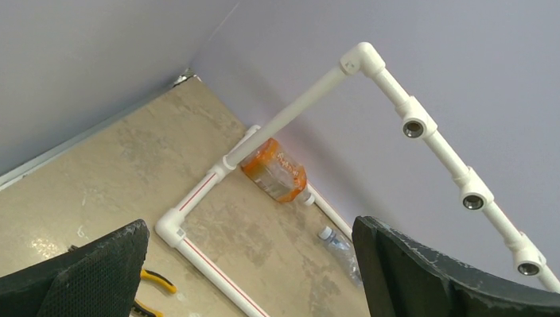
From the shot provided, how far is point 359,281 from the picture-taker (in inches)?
33.74

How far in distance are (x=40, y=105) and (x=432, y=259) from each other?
501 mm

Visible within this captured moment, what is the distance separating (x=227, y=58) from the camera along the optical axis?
81.6cm

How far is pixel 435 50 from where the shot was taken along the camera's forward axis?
0.668 metres

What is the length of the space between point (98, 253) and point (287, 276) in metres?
0.654

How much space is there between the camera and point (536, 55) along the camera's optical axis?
2.033 ft

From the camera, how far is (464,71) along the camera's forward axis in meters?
0.670

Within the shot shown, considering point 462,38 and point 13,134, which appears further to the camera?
point 462,38

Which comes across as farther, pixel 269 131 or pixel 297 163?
pixel 297 163

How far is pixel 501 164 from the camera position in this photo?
729 mm

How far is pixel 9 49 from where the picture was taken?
31.6 cm

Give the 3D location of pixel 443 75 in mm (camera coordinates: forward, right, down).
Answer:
(685, 323, -163)

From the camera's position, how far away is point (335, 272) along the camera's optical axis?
82.5 centimetres

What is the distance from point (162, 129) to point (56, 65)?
297mm

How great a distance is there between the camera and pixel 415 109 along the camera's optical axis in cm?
50.8

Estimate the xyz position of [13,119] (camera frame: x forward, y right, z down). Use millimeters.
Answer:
(418, -331, -48)

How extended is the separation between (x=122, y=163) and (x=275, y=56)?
0.402 m

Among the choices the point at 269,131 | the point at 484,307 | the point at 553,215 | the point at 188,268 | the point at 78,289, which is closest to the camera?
the point at 484,307

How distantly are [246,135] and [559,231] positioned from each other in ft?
2.407

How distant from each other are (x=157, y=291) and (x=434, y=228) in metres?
0.668

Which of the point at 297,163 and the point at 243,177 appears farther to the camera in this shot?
the point at 297,163

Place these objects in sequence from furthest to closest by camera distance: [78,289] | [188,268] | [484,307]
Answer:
1. [188,268]
2. [78,289]
3. [484,307]

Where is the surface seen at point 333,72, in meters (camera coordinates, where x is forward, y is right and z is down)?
(0.536, 0.083, -0.133)
